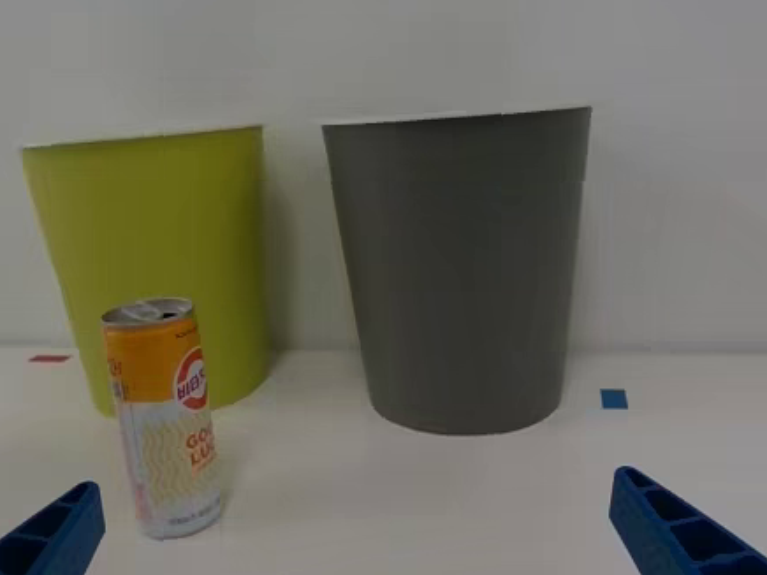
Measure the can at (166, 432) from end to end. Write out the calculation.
True size ≈ 13.7 cm
Edge pixels: (145, 302), (184, 534)
Size in the image = √((184 - 145)² + (534 - 302)²) = 235 px
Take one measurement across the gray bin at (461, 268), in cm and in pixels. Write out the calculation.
True size ≈ 16.4 cm
Edge pixels: (350, 283), (573, 267)
Size in the image = √((573 - 350)² + (283 - 267)²) = 224 px
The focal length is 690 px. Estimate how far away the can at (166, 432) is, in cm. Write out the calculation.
Distance = focal length · true size / size in the image = 690 · 13.7 / 235 = 40.2 cm
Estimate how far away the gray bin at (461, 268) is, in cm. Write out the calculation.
Distance = focal length · true size / size in the image = 690 · 16.4 / 224 = 50.5 cm
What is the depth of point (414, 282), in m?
0.474
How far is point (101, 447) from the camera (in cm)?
52.2
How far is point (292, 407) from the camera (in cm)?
57.6
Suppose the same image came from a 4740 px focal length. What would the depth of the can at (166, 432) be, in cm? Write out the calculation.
Distance = focal length · true size / size in the image = 4740 · 13.7 / 235 = 276.3 cm
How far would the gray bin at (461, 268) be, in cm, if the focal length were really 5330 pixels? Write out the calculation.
Distance = focal length · true size / size in the image = 5330 · 16.4 / 224 = 390.2 cm
